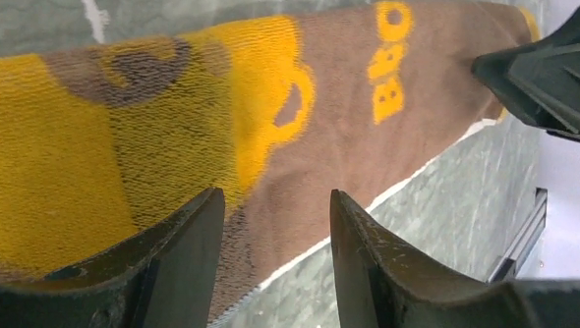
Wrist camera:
**Find the real distance, not the image one, between the spot at pixel (x=165, y=232) and the spot at pixel (x=98, y=136).**
4.7 cm

**Quick one: depth of the spot at pixel (x=170, y=242)?**
9.5 cm

**Measure how far the spot at pixel (x=89, y=216) and the spot at pixel (x=170, y=242) are from each other.**
5.4 cm

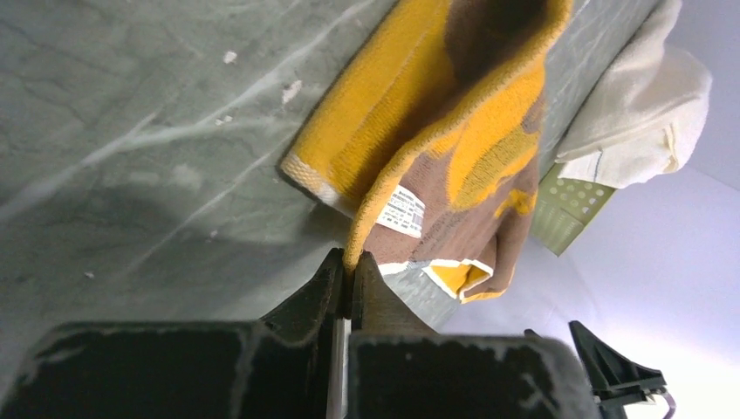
**Find the real distance, not the image one, between the spot at pixel (x=98, y=72) and the spot at pixel (x=666, y=256).**
91.6 cm

**Quick one: depth of the spot at pixel (x=62, y=306)?**
8.3 cm

**Measure how far the spot at pixel (x=62, y=306) and the spot at pixel (x=148, y=123) are from each other.**
4.7 cm

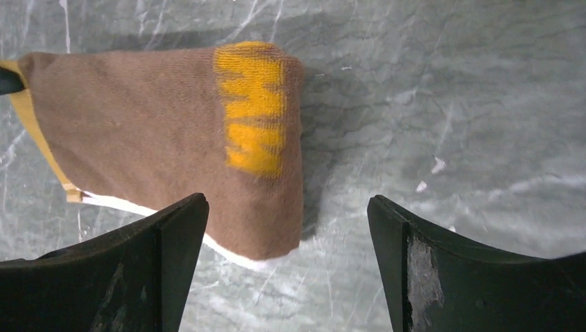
**Find the real distance, not the image one, between the spot at pixel (x=68, y=62) and the spot at pixel (x=529, y=113).**
28.9 cm

**Quick one: depth of the spot at pixel (x=317, y=263)?**
21.1 cm

**Measure how far the spot at pixel (x=550, y=205) and the spot at pixel (x=537, y=127) are from each other.**
4.1 cm

